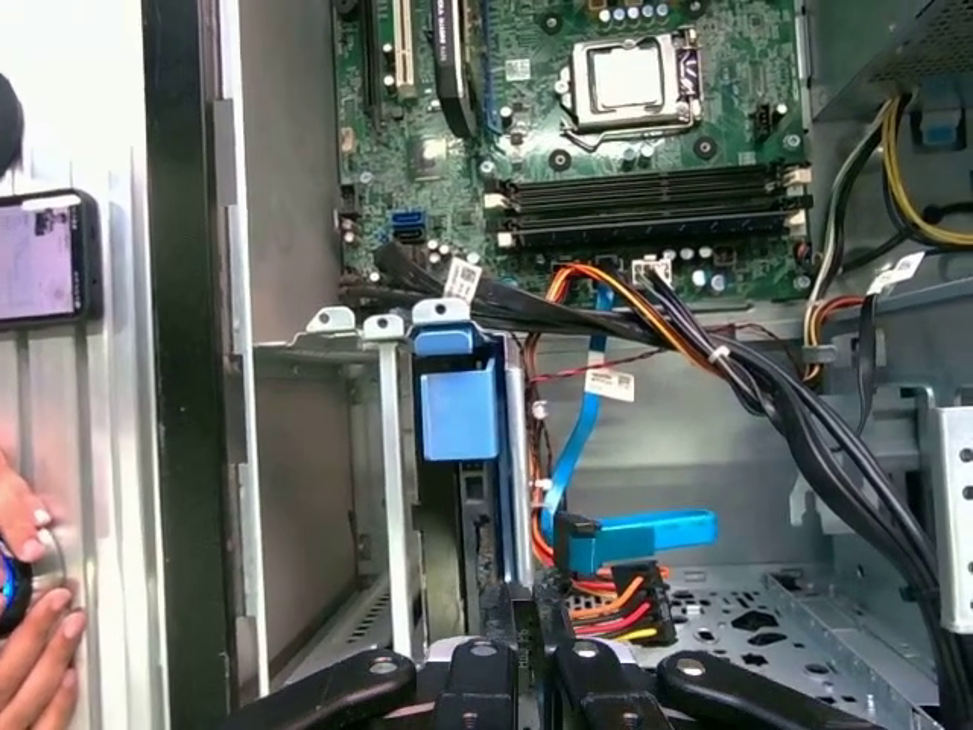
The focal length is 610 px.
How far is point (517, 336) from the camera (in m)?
0.277
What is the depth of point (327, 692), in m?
0.097
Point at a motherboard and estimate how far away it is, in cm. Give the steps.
Pixel: (525, 136)
Edges: (341, 152), (806, 152)
Apparent span = 806 - 341 = 465 px
Physical span ≈ 24.3 cm
Distance from the camera = focal length × physical span / apparent span = 610 × 24.3 / 465 = 31.9 cm
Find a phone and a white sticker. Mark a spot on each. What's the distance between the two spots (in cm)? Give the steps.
Phone: at (49, 228), depth ≈ 35.1 cm
White sticker: at (610, 384), depth ≈ 27.2 cm
Gap in the image plane ≈ 32.6 cm
Depth gap = 35.1 - 27.2 = 7.9 cm
Straight-line distance = √(gap in the image plane² + depth gap²) = √(32.6² + 7.9²) = 33.5 cm
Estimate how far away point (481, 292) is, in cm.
25.2
